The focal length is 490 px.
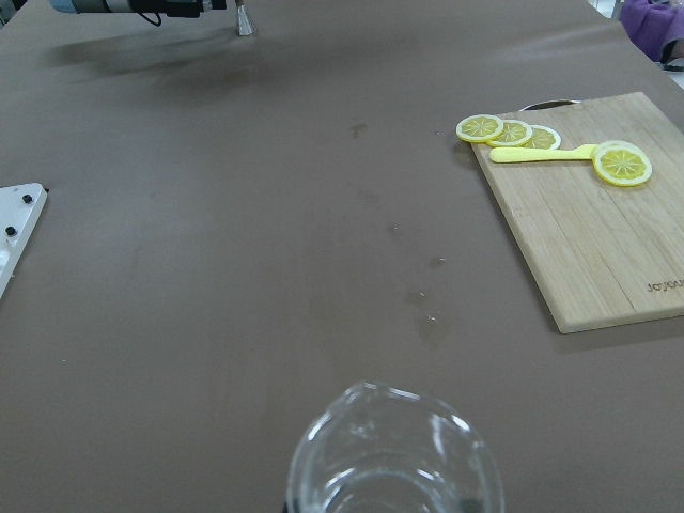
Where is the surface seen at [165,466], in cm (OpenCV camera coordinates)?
(-14.6, 17.3, 40.4)

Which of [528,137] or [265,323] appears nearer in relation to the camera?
[265,323]

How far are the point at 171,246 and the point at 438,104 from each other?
0.420m

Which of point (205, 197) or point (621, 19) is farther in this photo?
point (621, 19)

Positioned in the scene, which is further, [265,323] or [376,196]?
[376,196]

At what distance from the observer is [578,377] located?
417 mm

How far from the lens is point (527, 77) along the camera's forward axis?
28.99 inches

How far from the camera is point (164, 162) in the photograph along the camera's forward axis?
2.264 feet

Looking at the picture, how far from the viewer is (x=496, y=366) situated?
0.432 metres

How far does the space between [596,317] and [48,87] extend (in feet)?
3.115

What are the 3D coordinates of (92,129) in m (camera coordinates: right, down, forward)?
(-0.392, -0.196, 0.772)

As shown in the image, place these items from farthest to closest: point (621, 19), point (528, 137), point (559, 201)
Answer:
point (621, 19)
point (528, 137)
point (559, 201)

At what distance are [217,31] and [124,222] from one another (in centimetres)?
53.5

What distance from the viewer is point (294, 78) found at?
81.1 centimetres

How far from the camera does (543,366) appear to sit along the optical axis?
42.8 centimetres

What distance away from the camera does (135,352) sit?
0.483 meters

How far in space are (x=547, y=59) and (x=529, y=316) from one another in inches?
19.38

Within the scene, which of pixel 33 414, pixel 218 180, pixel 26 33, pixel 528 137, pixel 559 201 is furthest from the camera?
pixel 26 33

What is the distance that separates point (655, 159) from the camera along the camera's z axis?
0.560 metres

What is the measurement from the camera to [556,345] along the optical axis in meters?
0.439

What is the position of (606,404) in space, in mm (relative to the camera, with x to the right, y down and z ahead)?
(213, 121, 399)

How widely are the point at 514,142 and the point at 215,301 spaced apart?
0.394 meters

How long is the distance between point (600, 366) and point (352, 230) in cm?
28.1
